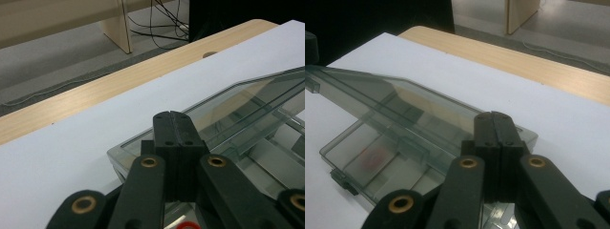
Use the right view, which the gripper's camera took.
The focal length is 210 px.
Prompt: I want the one farther from the camera, the spot at pixel (499, 123) or the spot at pixel (558, 26).
Response: The spot at pixel (558, 26).

Prompt: How much distance separates the camera from the spot at pixel (591, 140)?
Response: 24.0 cm.

Prompt: Camera distance of the spot at pixel (475, 154)?
Response: 8.0 cm.

Prompt: Now determine: the spot at pixel (467, 85) or the spot at pixel (606, 158), which is farther from the camera?
Response: The spot at pixel (467, 85).

